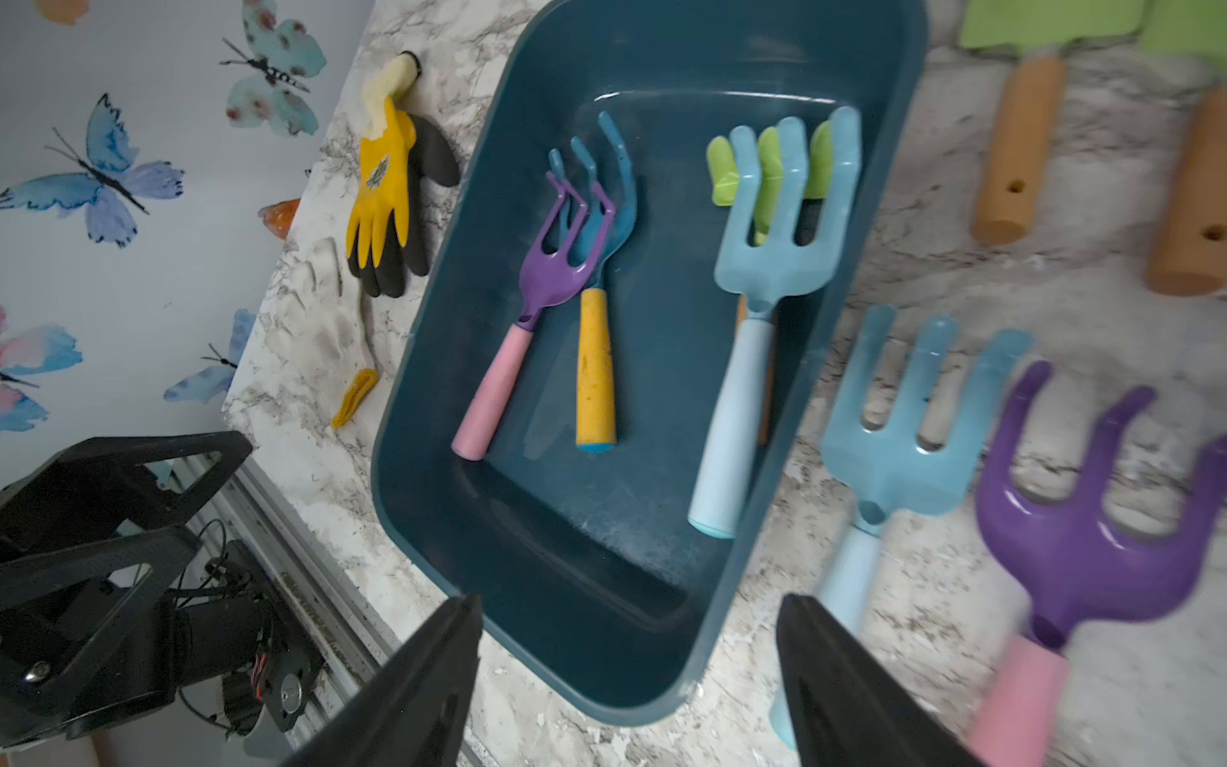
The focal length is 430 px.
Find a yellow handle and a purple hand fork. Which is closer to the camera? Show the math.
Yellow handle: at (594, 376), depth ≈ 27.7 cm
Purple hand fork: at (1093, 573), depth ≈ 17.6 cm
Comparison: 17.6 < 27.7
Answer: purple hand fork
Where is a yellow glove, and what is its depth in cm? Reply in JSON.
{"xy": [381, 254], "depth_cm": 39.8}
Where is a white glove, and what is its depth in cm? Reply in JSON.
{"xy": [317, 337], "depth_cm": 45.6}
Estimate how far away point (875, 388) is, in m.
0.230
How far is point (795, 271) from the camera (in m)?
0.229
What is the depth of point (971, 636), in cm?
19.8
